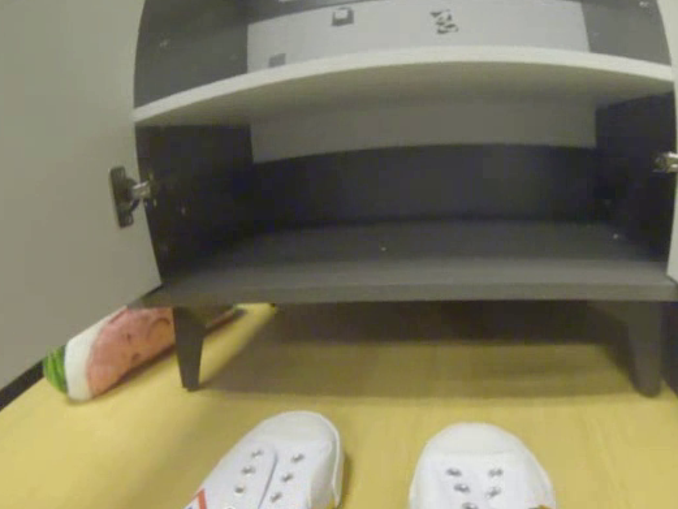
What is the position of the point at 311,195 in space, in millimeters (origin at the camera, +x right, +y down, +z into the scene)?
(-41, -97, 603)

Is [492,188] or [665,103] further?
[492,188]

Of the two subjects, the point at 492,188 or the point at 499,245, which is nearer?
the point at 499,245

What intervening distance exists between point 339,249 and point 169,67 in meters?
0.324

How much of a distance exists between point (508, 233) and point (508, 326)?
12.8 centimetres

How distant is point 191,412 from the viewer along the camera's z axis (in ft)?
1.220

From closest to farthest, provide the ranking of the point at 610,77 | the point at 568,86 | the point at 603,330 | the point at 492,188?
the point at 610,77, the point at 568,86, the point at 603,330, the point at 492,188

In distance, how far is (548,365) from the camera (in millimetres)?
366

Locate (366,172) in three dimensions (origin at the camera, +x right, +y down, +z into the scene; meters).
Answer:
(0.034, -0.131, 0.579)

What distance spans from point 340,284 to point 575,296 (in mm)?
180

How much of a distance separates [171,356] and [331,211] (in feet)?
1.032

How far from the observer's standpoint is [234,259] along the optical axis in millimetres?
455

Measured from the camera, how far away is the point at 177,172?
0.438 metres

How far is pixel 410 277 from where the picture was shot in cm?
31.5

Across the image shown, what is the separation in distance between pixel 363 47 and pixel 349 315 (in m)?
0.436

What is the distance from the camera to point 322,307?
0.595 m

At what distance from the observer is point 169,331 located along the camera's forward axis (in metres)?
0.498

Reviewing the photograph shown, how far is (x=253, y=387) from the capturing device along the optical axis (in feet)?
1.327

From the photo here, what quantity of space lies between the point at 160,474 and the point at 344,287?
23.5cm

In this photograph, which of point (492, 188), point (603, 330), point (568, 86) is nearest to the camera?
point (568, 86)

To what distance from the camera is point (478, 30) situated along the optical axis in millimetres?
497

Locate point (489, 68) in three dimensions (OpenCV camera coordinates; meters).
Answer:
(0.107, -0.176, 0.291)

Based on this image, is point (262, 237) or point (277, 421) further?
point (262, 237)
